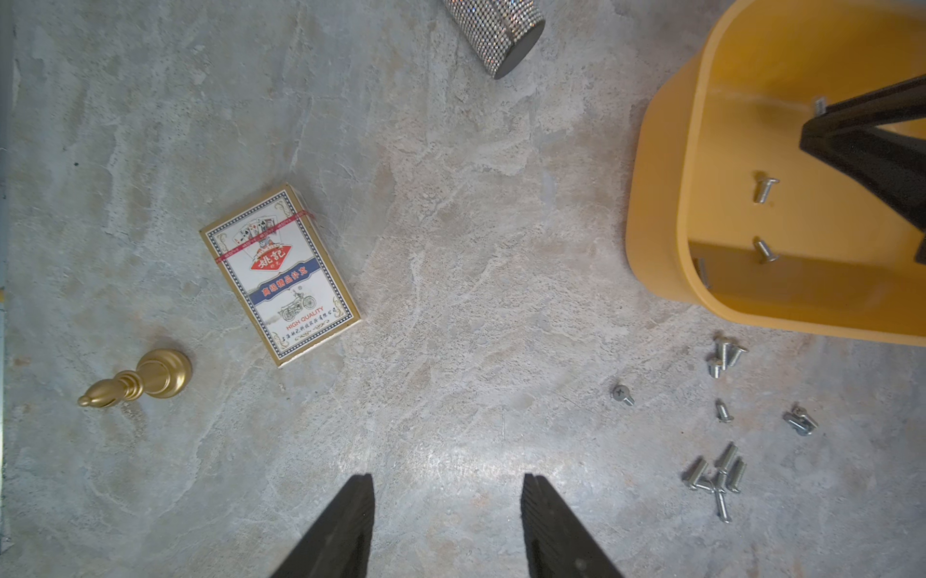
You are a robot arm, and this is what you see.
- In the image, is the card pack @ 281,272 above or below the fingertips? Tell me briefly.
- In the image, the card pack @ 281,272 is above the fingertips.
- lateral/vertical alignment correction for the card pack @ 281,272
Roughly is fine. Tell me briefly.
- Go 10 cm to the left and 2 cm up.
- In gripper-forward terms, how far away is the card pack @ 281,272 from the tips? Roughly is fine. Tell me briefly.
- About 11 cm, forward only.
